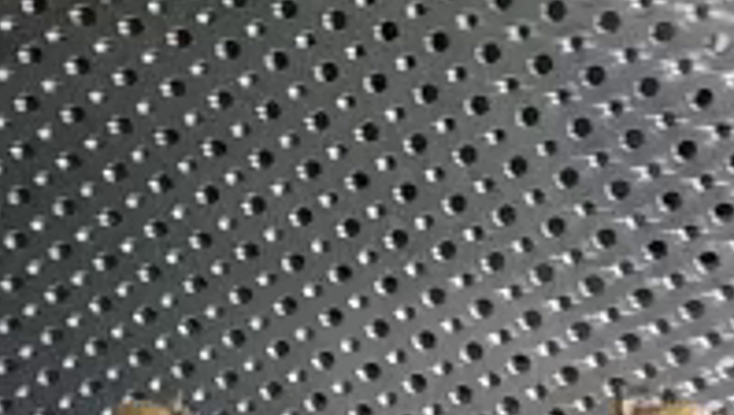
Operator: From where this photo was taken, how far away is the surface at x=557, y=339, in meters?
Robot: It's about 0.446 m away.
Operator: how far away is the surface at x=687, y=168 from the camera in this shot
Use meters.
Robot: 0.420 m.
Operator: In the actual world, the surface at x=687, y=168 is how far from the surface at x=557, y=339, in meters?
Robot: About 0.085 m.
